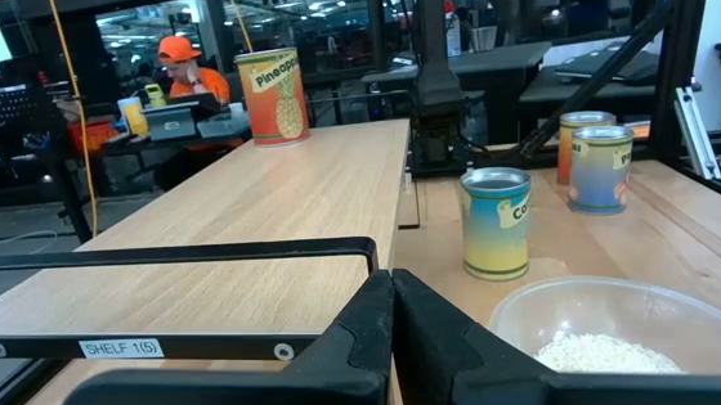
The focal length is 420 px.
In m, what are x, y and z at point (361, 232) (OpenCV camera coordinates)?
(0.000, 0.016, 0.225)

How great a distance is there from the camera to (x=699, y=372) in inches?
10.76

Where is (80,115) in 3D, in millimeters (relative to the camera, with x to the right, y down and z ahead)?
(-1357, -424, 1971)

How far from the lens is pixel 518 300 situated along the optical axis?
1.010ft

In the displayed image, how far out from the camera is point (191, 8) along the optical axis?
325.4cm

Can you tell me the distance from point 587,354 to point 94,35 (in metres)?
3.99

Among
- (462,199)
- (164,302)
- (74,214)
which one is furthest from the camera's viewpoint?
(74,214)

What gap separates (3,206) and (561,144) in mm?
4493

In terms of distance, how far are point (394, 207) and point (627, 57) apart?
1.979 feet

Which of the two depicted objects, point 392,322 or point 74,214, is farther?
point 74,214

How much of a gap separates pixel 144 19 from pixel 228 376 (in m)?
3.91

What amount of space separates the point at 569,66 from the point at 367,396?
1.32 metres

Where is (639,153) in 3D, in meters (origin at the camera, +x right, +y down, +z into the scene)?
(0.466, -0.081, 0.707)

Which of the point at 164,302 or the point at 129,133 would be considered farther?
the point at 129,133

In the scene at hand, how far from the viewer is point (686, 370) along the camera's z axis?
27.9 centimetres

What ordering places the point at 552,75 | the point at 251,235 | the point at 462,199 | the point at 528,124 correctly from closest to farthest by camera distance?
the point at 251,235, the point at 462,199, the point at 528,124, the point at 552,75

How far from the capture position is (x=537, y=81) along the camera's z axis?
118.6cm

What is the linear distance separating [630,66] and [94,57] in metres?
3.70

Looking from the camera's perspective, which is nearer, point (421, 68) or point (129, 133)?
point (421, 68)

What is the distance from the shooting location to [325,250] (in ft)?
0.45

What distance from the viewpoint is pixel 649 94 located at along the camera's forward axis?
2.908ft

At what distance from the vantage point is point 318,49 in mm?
3397

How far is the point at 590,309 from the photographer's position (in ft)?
1.04
